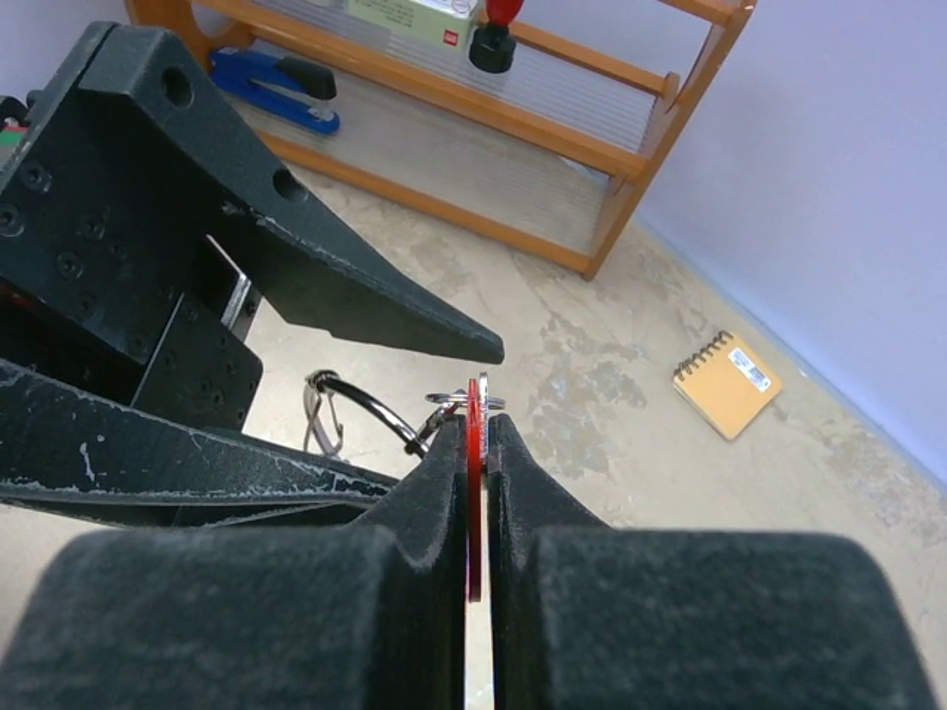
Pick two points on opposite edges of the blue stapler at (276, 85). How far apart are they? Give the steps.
Physical size ~ 6.1 cm
Endpoints: (268, 110), (286, 57)
Apparent size = sqrt((286 - 268)**2 + (110 - 57)**2) = 56 px
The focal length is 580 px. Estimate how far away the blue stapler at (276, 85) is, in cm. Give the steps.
Distance = focal length * physical size / apparent size = 580 * 6.1 / 56 = 63.2 cm
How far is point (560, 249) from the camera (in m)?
0.612
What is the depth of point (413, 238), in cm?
60.9
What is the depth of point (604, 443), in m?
0.539
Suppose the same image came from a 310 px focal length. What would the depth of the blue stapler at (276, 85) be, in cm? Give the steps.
Distance = focal length * physical size / apparent size = 310 * 6.1 / 56 = 33.8 cm
